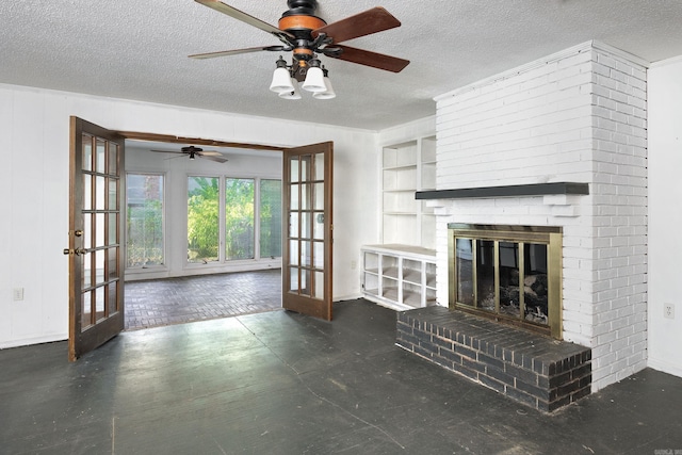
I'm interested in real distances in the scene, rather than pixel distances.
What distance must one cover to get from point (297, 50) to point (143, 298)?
5053 mm

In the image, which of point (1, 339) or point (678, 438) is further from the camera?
point (1, 339)

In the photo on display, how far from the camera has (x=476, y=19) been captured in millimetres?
2445

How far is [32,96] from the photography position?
12.5 feet

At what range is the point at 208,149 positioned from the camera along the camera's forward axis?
770 centimetres

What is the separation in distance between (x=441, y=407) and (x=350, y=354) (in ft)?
3.72

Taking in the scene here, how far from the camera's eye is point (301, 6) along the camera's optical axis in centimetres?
217

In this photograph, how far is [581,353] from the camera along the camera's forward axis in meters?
2.69

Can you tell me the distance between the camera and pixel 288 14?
212 cm

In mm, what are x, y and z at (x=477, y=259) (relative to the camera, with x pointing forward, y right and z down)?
(3652, 1294, 302)

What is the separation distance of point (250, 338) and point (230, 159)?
5440 millimetres

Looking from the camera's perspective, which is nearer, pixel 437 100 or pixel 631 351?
pixel 631 351

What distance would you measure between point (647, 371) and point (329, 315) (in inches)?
118

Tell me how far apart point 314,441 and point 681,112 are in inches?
141

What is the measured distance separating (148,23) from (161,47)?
367mm

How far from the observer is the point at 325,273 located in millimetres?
4660

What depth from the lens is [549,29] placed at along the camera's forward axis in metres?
2.58

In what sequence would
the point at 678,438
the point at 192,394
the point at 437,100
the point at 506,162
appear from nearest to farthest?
the point at 678,438, the point at 192,394, the point at 506,162, the point at 437,100

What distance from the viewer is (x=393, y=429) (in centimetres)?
232

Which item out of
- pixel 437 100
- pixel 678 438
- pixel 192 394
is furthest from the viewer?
pixel 437 100

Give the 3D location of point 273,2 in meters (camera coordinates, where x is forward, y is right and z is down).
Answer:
(2.22, -0.39, -1.29)

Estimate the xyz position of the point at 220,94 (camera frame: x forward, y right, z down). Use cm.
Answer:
(399, -125, -138)

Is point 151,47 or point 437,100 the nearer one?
point 151,47
